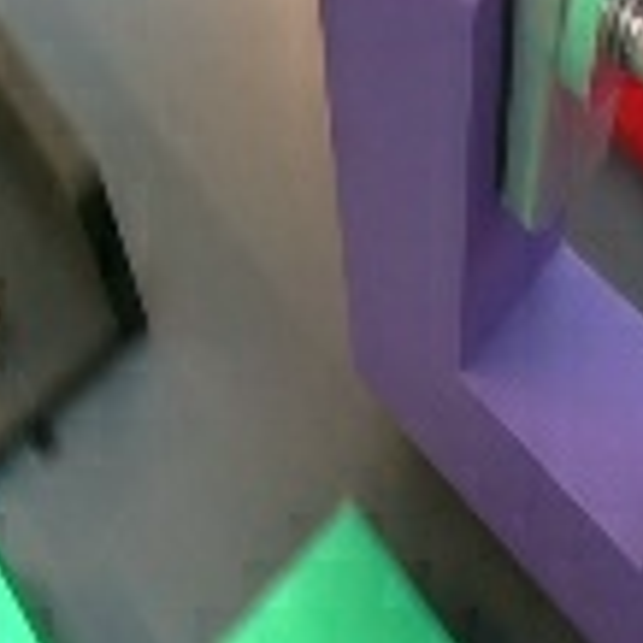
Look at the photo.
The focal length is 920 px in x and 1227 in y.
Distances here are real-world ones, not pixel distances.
what is distance between pixel [586, 2] and pixel [238, 286]
No need to be exact. Tell me briefly.
About 14 centimetres.
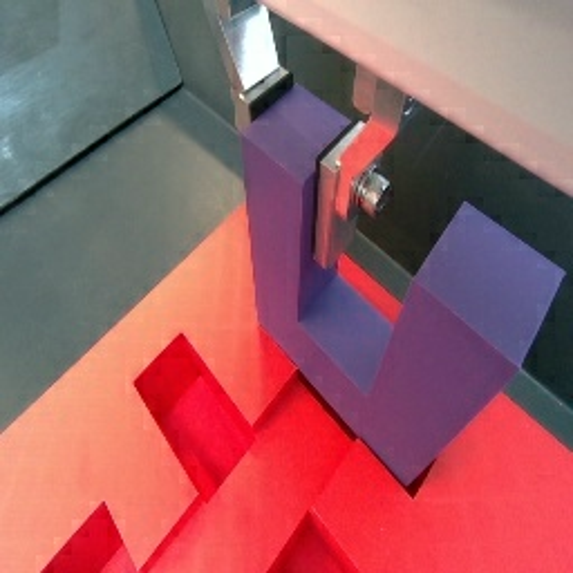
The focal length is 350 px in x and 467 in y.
what is distance between pixel [227, 365] and pixel [442, 19]
No need to be exact. Tell me briefly.
About 16 centimetres.
